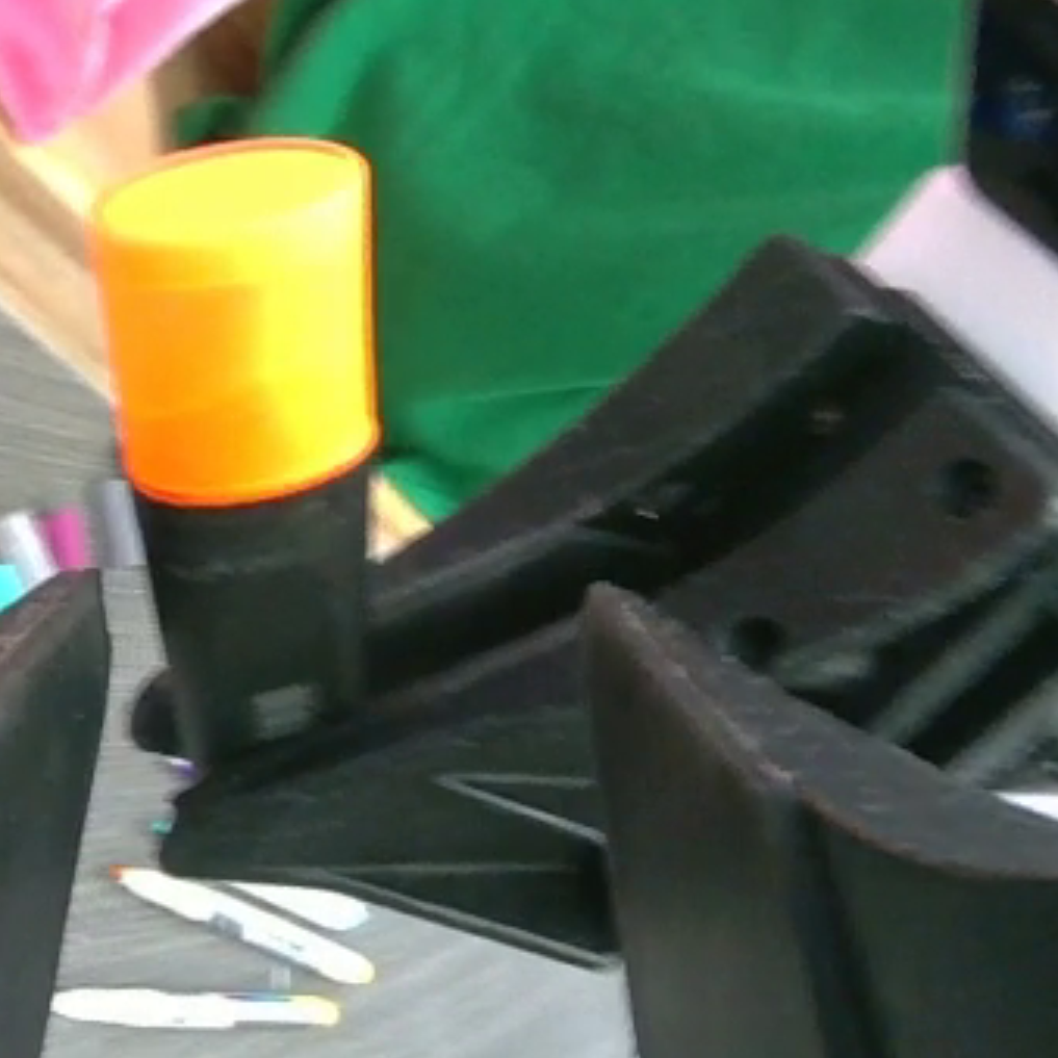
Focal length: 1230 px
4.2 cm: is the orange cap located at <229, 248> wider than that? No.
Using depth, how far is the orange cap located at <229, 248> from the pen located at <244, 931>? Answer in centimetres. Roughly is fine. 34
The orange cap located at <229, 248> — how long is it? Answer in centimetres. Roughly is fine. 4
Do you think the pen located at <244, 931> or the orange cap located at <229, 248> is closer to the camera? orange cap
